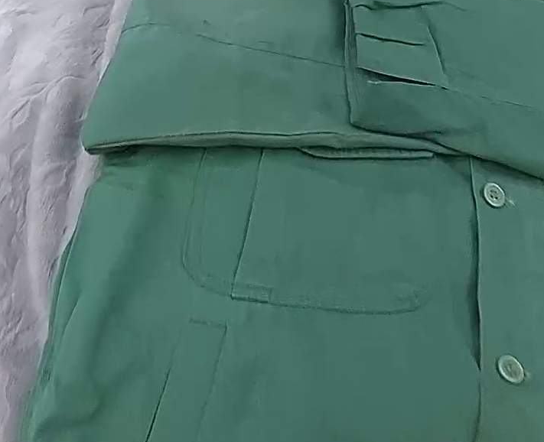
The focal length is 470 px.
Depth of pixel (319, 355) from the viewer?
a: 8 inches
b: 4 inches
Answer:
a
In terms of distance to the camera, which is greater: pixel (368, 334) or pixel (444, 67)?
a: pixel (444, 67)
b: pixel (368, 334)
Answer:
a
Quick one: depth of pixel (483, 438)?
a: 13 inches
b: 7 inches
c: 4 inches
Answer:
b
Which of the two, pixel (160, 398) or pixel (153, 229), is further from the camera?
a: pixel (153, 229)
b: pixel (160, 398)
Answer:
a
